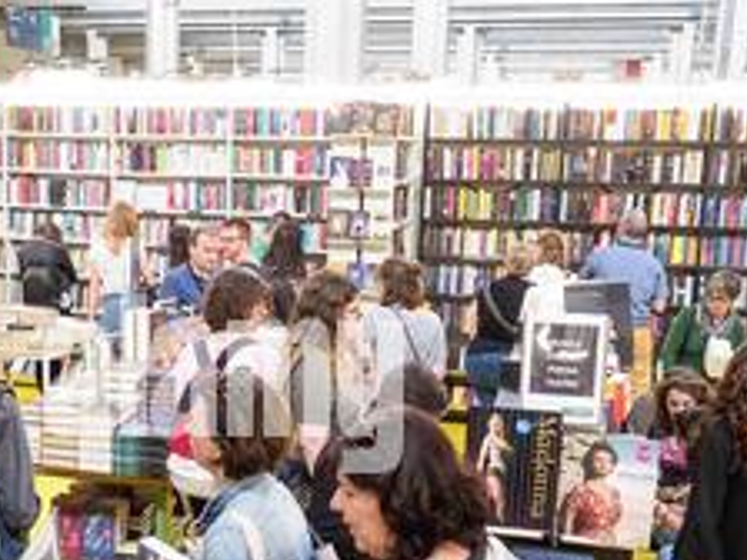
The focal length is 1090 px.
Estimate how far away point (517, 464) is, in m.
3.227
